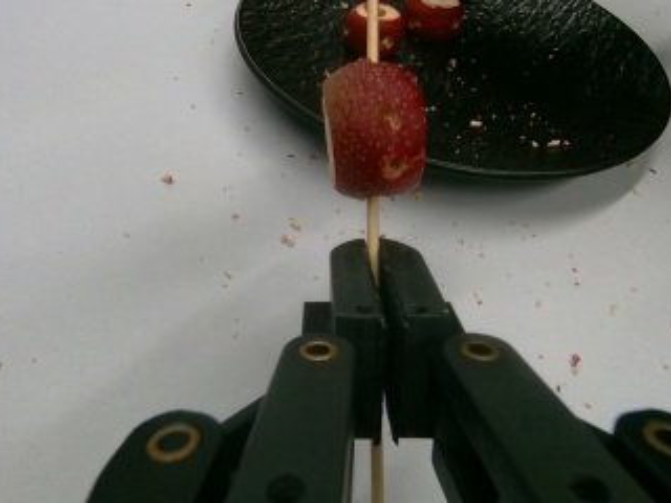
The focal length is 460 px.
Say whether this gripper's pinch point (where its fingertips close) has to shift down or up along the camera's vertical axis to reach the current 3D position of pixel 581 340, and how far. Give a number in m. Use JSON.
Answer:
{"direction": "down", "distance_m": 0.022}

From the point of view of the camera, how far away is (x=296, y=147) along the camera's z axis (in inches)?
7.66

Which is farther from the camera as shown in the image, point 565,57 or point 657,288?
point 565,57

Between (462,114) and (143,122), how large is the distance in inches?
5.54

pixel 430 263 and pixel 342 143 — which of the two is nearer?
pixel 342 143

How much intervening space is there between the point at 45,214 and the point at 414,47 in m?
0.191

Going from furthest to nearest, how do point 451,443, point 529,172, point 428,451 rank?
point 529,172, point 428,451, point 451,443

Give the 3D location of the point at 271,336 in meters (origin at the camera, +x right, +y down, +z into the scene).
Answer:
(-0.020, 0.026, 0.140)

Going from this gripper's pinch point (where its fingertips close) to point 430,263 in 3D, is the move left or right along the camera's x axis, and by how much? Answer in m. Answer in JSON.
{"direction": "right", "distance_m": 0.028}

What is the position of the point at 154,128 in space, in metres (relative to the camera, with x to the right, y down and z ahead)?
(-0.078, -0.053, 0.192)

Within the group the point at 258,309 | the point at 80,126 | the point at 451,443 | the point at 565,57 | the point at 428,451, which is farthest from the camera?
the point at 565,57

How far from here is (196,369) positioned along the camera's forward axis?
0.131m

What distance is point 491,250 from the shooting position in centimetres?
17.1

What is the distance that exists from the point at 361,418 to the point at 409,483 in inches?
2.03

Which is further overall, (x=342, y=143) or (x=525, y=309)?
(x=525, y=309)

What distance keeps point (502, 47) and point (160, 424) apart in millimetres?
260

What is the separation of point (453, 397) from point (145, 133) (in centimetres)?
17.3

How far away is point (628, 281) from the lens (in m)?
0.170

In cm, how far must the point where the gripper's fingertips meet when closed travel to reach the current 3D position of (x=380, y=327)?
3.6

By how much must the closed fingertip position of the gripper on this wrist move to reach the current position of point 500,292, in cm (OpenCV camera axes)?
(5.1, 0.7, 4.6)

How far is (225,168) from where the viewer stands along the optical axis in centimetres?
18.2

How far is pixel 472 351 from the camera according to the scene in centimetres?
7.2

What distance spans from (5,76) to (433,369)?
0.234 m

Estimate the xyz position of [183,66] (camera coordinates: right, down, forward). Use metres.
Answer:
(-0.075, -0.092, 0.223)

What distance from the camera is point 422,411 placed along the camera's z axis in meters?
0.078

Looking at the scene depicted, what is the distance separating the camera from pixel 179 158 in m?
0.183

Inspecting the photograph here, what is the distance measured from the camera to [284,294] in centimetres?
15.0
